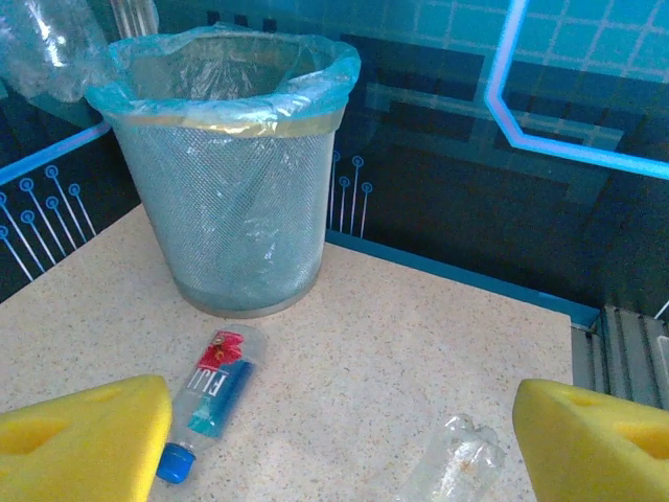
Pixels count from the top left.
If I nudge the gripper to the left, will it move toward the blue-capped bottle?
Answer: yes
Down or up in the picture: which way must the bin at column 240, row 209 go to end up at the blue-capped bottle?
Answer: down
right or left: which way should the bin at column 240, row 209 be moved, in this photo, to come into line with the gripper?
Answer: right
